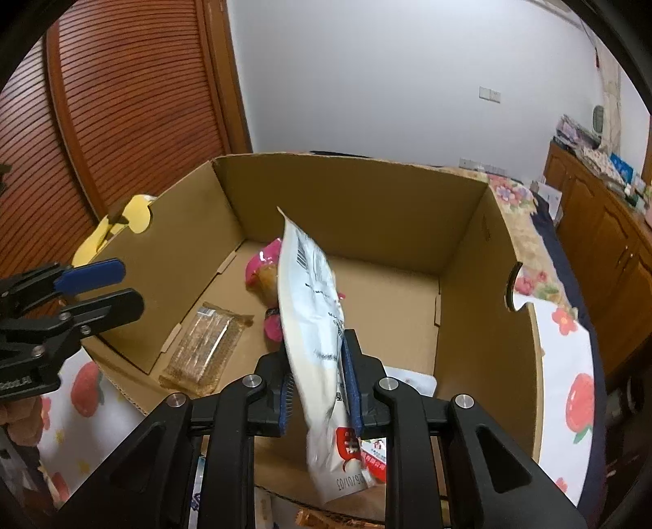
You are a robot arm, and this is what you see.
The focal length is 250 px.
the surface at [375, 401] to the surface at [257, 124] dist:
234 cm
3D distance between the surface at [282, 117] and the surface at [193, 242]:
200 cm
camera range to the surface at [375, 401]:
7 cm
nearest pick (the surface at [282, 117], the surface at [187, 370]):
The surface at [187, 370]
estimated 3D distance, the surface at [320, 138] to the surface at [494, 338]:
208 cm
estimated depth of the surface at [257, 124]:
191 cm
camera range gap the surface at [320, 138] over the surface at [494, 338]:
175 cm
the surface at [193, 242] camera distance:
26 cm
